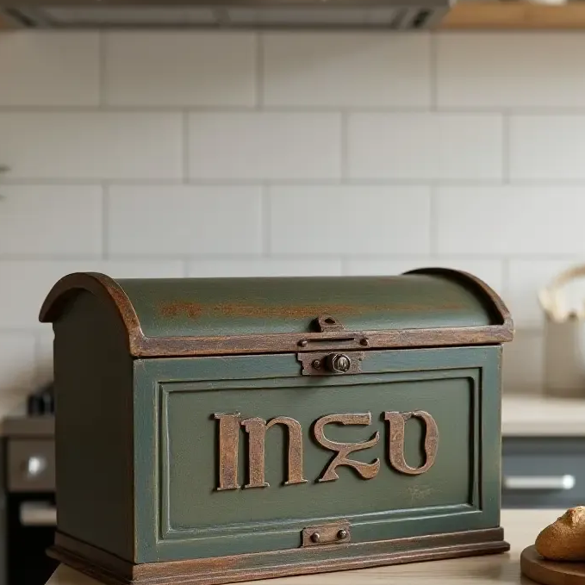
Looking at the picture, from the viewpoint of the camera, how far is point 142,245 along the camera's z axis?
317 centimetres

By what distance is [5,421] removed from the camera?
99.6 inches

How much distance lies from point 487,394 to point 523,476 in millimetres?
1234

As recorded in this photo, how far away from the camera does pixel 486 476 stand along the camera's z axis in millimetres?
1386

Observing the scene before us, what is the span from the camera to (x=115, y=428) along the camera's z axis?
1.24 m

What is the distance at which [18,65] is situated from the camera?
316cm

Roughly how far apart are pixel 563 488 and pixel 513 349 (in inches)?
28.1

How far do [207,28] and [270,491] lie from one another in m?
2.06

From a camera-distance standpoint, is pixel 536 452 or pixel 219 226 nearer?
pixel 536 452

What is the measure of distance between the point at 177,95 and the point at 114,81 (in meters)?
0.16

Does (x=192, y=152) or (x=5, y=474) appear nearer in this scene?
(x=5, y=474)

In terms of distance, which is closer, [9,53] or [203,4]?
[203,4]

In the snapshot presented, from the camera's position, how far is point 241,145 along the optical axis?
3.18 meters

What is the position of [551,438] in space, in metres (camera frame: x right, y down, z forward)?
(0.54, 0.30, 2.57)

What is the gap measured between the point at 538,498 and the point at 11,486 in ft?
3.56

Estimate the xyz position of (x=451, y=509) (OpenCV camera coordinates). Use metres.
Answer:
(0.17, 0.24, 1.36)

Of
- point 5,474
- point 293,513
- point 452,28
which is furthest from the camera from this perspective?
point 452,28

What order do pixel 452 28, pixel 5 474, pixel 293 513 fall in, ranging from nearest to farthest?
pixel 293 513 < pixel 5 474 < pixel 452 28

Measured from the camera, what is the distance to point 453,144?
3188 mm

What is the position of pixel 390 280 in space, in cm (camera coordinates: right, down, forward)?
(11, -1, 143)

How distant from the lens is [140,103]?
316cm

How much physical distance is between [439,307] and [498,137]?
1882mm

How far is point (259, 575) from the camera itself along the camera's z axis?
1.24m
